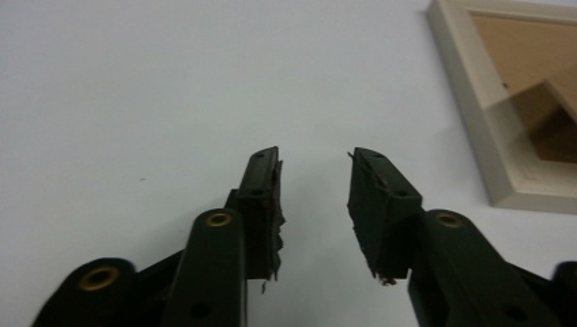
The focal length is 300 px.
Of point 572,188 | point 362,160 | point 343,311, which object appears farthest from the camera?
point 572,188

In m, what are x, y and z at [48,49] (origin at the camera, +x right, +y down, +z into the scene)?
(-0.177, -0.084, 0.215)

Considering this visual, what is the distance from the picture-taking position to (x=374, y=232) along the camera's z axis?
84 mm

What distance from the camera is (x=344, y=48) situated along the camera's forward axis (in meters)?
0.24

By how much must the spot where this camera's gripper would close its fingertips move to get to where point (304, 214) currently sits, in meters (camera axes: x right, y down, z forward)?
(-0.002, 0.025, 0.047)

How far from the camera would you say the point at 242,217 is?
0.257 ft

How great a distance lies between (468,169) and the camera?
0.18 meters

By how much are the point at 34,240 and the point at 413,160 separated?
0.682 ft

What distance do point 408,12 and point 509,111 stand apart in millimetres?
141

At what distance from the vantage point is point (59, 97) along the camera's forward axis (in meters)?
0.19

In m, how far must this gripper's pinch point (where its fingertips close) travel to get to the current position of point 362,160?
0.02

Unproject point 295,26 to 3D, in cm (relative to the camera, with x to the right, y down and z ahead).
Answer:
(0.6, -11.7, 25.1)

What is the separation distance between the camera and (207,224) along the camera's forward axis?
0.07 metres

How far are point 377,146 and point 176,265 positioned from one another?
0.15 m

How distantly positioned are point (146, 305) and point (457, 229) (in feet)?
0.24

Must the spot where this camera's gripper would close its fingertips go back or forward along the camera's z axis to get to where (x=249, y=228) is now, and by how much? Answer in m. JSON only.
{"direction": "back", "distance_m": 0.031}

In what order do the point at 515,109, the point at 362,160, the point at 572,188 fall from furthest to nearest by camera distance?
1. the point at 515,109
2. the point at 572,188
3. the point at 362,160

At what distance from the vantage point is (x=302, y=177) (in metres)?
0.17

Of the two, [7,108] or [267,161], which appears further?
[7,108]

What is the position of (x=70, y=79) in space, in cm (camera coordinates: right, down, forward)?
(-14.9, -5.8, 20.0)

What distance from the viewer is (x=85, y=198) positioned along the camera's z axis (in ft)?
0.51

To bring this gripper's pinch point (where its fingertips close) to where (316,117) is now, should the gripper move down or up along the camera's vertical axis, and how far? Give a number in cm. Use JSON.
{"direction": "up", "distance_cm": 3.2}

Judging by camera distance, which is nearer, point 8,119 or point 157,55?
point 8,119

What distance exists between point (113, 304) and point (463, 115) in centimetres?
22.3

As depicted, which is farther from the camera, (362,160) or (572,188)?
(572,188)

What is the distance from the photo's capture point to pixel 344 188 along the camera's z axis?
0.555 feet

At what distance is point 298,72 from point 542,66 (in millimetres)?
181
